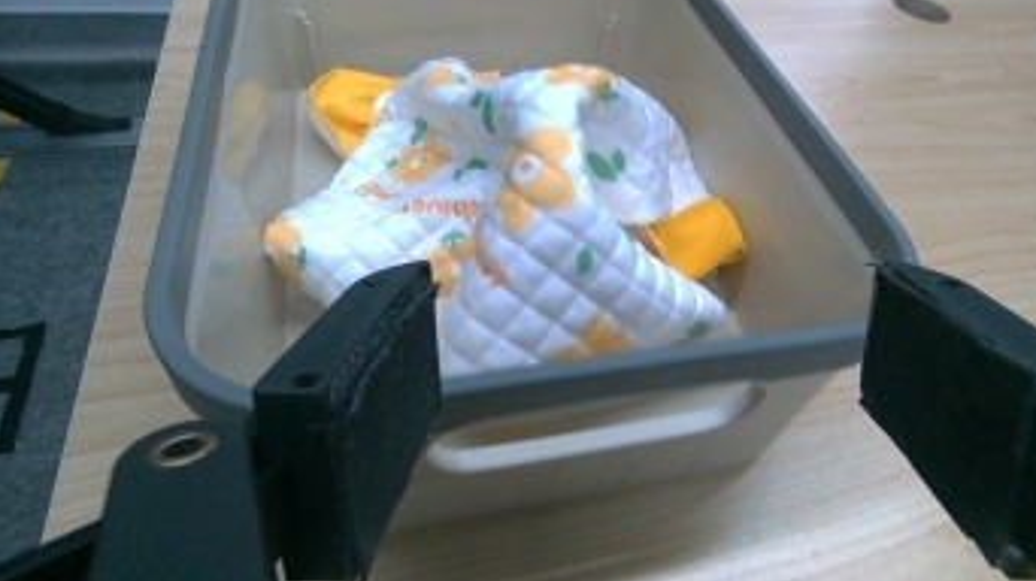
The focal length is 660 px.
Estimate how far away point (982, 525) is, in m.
0.076
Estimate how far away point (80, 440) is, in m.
0.204
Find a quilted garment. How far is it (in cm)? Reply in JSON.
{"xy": [507, 170], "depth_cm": 18.9}
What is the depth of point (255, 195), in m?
0.220
